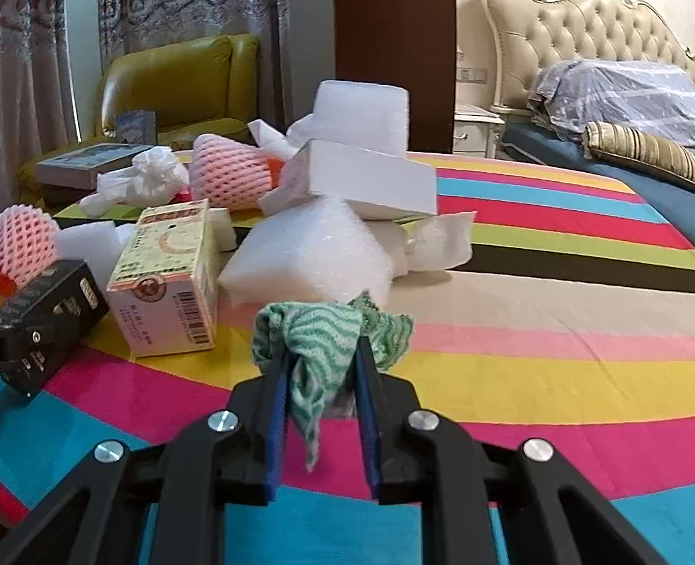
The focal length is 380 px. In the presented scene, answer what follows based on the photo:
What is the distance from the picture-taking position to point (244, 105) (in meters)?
1.473

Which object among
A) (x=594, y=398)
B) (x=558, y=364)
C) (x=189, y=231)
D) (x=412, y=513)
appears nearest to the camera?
(x=412, y=513)

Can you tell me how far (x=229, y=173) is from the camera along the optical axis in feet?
1.032

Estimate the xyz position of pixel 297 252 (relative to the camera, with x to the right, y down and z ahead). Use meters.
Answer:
(-0.024, -0.014, 0.178)

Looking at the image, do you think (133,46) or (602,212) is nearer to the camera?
(602,212)

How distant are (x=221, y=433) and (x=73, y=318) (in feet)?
0.556

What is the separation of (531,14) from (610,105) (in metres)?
0.675

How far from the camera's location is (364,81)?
2.392 ft

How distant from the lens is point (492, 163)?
0.493 metres

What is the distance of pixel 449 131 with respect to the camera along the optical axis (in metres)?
0.787

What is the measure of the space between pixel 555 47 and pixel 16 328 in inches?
88.15

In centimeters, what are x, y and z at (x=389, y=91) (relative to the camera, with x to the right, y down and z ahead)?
(2.8, -12.1, 21.8)

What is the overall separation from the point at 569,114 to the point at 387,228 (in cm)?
158.3

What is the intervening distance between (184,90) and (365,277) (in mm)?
1597

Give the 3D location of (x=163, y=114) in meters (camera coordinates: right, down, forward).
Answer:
(-0.811, -0.739, 1.408)

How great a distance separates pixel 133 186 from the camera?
34.9 cm

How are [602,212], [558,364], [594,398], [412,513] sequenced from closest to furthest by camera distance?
[412,513]
[594,398]
[558,364]
[602,212]

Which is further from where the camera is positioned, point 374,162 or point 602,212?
point 602,212

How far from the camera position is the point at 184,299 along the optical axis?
0.574 ft

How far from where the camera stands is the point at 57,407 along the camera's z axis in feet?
0.504

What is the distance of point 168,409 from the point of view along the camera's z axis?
0.164 meters

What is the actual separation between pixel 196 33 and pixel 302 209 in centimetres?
192.7

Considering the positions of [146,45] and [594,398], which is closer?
[594,398]
